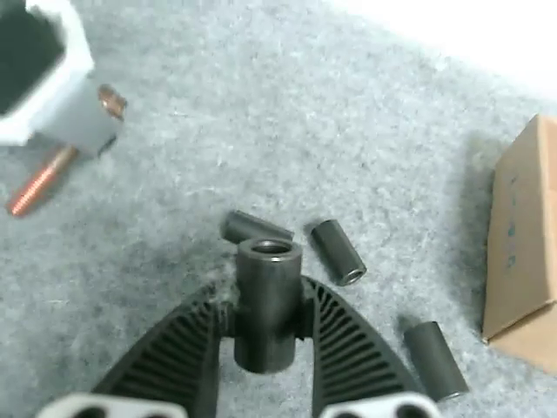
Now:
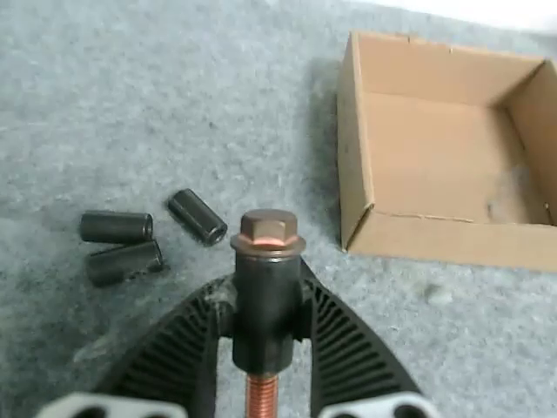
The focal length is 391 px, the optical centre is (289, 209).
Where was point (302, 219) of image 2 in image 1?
[441, 291]
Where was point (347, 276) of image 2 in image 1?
[484, 371]
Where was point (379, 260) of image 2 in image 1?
[522, 367]
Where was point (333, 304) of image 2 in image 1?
on the gripper
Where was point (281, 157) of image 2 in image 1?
[428, 218]
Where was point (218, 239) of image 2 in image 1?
[351, 280]
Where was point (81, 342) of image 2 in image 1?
hidden
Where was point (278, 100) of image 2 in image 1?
[432, 160]
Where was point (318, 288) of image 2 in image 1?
on the gripper
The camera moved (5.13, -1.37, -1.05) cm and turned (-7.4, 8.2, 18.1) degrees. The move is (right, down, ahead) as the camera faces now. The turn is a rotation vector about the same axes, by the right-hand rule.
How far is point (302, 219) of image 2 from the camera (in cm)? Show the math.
Same point in image 1: (441, 291)
Lens distortion: small
Without the rotation = (441, 291) rotated by (7.4, -8.2, -18.1) degrees = (388, 198)
Shift in x = 388 - 302 = 86 px
Pixels from centre = 388 - 289 = 99 px
Depth = (focal length * move right - pixels from centre * move ahead) / shift = (391 * 5.13 - 99 * (-1.05)) / 86 = (2005.83 - (-103.95)) / 86 = 2109.78 / 86 = 24.5 cm
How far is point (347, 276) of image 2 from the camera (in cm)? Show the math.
Same point in image 1: (484, 371)
Lens distortion: small
Without the rotation = (484, 371) rotated by (7.4, -8.2, -18.1) degrees = (443, 254)
Shift in x = 443 - 347 = 96 px
Pixels from centre = 443 - 289 = 154 px
Depth = (focal length * move right - pixels from centre * move ahead) / shift = (391 * 5.13 - 154 * (-1.05)) / 96 = (2005.83 - (-161.7)) / 96 = 2167.53 / 96 = 22.6 cm
